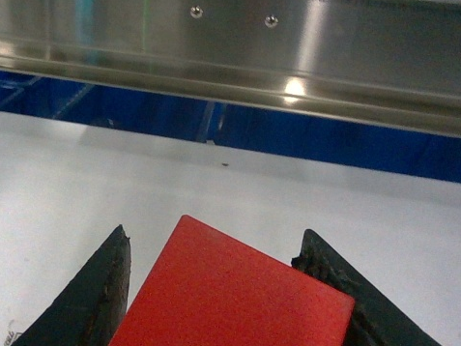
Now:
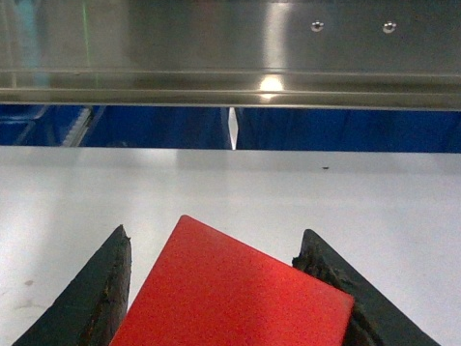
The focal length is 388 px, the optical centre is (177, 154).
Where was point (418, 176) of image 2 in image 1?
[316, 183]
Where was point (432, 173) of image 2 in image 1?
[332, 183]
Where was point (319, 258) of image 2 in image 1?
on the gripper
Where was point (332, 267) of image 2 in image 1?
on the gripper
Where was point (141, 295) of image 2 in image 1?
on the gripper
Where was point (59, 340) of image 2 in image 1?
on the gripper
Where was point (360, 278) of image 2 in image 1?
on the gripper
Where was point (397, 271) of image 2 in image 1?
hidden
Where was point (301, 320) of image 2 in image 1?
on the gripper
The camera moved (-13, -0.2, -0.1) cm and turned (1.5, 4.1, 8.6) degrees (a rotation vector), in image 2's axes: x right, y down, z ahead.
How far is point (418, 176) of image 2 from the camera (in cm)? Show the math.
Same point in image 1: (316, 183)
Lens distortion: small
Without the rotation = (316, 183) rotated by (-1.5, -4.1, -8.6) degrees = (289, 174)
Shift in x = 289 − 418 = -129 px
Pixels from centre = 289 − 177 = 112 px
Depth = (focal length × move right − pixels from centre × move ahead) ÷ shift = (388 × (-13) − 112 × (-0.1)) ÷ (-129) = (-5044 − (-11.2)) ÷ (-129) = -5032.8 ÷ (-129) = 39.0 cm
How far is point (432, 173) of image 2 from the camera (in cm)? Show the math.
Same point in image 1: (332, 183)
Lens distortion: small
Without the rotation = (332, 183) rotated by (-1.5, -4.1, -8.6) degrees = (304, 171)
Shift in x = 304 − 432 = -128 px
Pixels from centre = 304 − 177 = 127 px
Depth = (focal length × move right − pixels from centre × move ahead) ÷ shift = (388 × (-13) − 127 × (-0.1)) ÷ (-128) = (-5044 − (-12.7)) ÷ (-128) = -5031.3 ÷ (-128) = 39.3 cm
